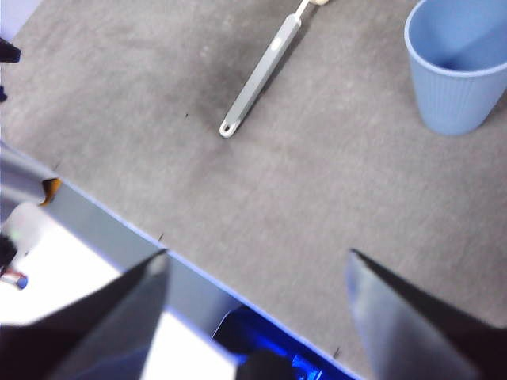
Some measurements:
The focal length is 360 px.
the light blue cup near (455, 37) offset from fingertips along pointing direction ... 20 centimetres
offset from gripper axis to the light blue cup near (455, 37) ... 16 centimetres right, 8 centimetres up
